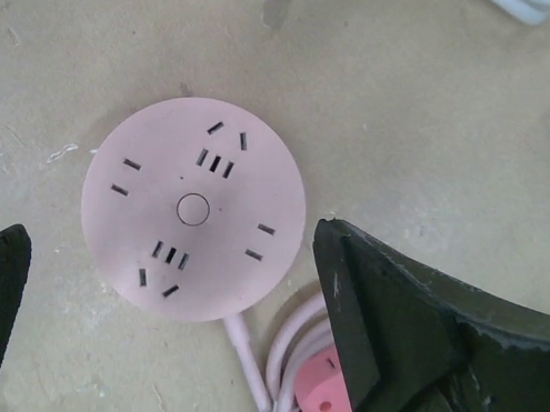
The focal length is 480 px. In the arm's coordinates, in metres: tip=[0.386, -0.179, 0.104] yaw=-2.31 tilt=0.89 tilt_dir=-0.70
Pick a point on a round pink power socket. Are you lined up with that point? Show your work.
Round pink power socket: pixel (192, 203)
Going straight down, the gripper lands at: (192, 211)
Error right in the picture: about 0.000 m
Error up in the picture: about 0.003 m
Picture right, in the arm's axes = (cos(yaw), sin(yaw)) = (cos(-2.31), sin(-2.31)) = (-0.674, -0.739)
Picture up, in the arm's axes = (-sin(yaw), cos(yaw)) = (0.739, -0.674)
Move = error right * picture right + error up * picture up = 0.000 * (-0.674, -0.739) + 0.003 * (0.739, -0.674) = (0.002, -0.002) m
New position = tip + move = (0.386, -0.179) + (0.002, -0.002) = (0.388, -0.181) m
Distance to move = sqrt(0.002^2 + (-0.002)^2) = 0.003 m
Lined up (within 0.02 m)? 0.003 < 0.02, so yes
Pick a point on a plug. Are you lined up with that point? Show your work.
Plug: pixel (320, 389)
Going straight down, the gripper lands at: (192, 211)
Error right in the picture: about 0.057 m
Error up in the picture: about -0.078 m
Picture right, in the arm's axes = (cos(yaw), sin(yaw)) = (cos(-2.31), sin(-2.31)) = (-0.674, -0.739)
Picture up, in the arm's axes = (-sin(yaw), cos(yaw)) = (0.739, -0.674)
Move = error right * picture right + error up * picture up = 0.057 * (-0.674, -0.739) + (-0.078) * (0.739, -0.674) = (-0.096, 0.010) m
New position = tip + move = (0.386, -0.179) + (-0.096, 0.010) = (0.290, -0.169) m
Distance to move = sqrt((-0.096)^2 + 0.010^2) = 0.097 m
Lined up (within 0.02 m)? 0.097 >= 0.02, so no
